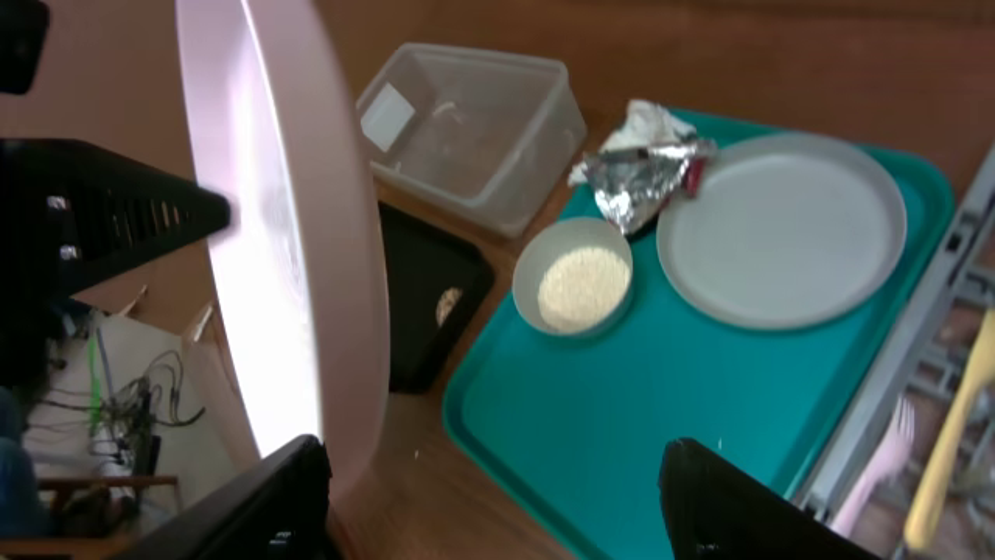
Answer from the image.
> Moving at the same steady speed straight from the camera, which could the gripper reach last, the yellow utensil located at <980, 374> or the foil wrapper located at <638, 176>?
the foil wrapper
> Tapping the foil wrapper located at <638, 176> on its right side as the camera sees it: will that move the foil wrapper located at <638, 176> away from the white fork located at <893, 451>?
yes
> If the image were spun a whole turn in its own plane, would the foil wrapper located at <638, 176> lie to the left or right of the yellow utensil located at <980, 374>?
left
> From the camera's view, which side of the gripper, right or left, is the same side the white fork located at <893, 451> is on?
right
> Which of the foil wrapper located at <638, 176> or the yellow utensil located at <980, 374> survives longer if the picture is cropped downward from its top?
the yellow utensil
